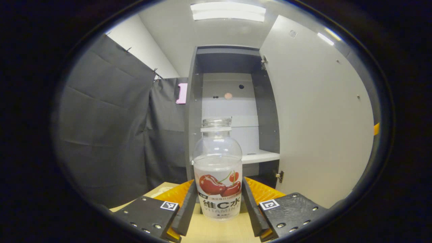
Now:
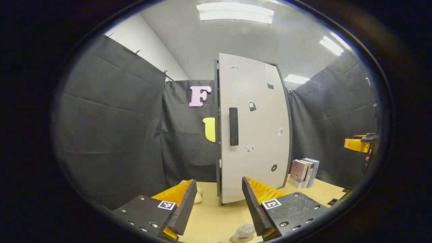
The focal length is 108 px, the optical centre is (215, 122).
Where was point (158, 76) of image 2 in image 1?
[147, 73]
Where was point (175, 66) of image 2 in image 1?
[166, 65]
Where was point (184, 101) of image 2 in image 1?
[171, 98]
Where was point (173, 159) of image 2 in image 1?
[157, 159]
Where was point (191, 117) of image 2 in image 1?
[177, 115]
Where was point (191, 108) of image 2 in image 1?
[178, 105]
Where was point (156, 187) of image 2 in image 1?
[138, 187]
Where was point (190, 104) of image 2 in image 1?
[177, 101]
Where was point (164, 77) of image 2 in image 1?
[153, 74]
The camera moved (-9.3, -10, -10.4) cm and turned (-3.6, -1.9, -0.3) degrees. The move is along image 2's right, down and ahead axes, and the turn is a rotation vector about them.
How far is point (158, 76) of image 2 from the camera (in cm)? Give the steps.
Same point in image 1: (147, 73)
Lens distortion: too large to triangulate
Estimated depth ≈ 111.5 cm
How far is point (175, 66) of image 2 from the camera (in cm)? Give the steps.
Same point in image 1: (166, 65)
Lens distortion: too large to triangulate
Estimated depth ≈ 201.5 cm
